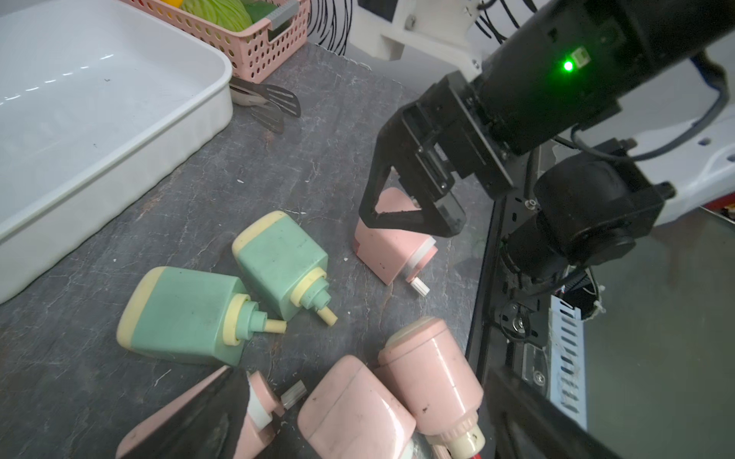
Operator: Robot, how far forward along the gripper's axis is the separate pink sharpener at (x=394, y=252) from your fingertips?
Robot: Approx. 14.7 centimetres.
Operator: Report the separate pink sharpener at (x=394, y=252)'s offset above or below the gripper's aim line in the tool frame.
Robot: The gripper should go 3.9 centimetres down.
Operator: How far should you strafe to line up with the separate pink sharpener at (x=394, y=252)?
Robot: From here, 2.9 centimetres right.
